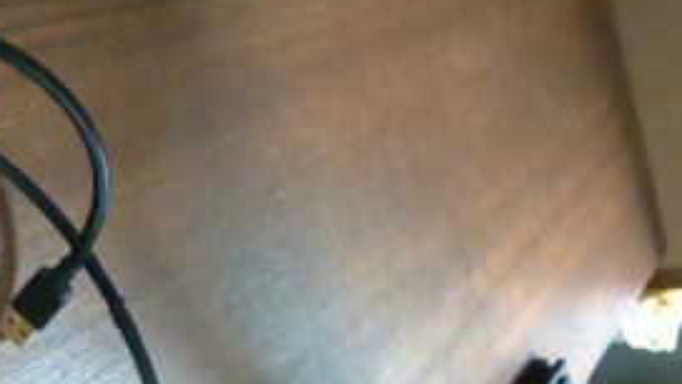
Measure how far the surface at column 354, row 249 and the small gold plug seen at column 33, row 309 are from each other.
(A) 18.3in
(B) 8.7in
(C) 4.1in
(B)
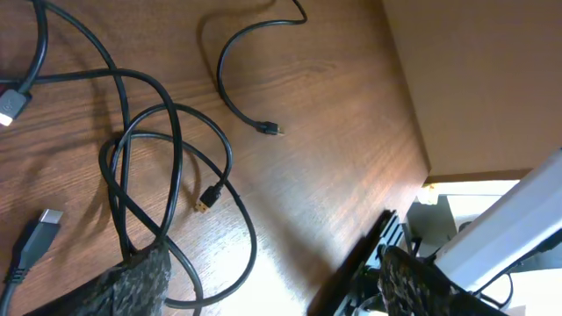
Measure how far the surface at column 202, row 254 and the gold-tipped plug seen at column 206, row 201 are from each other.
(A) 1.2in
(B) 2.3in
(B)
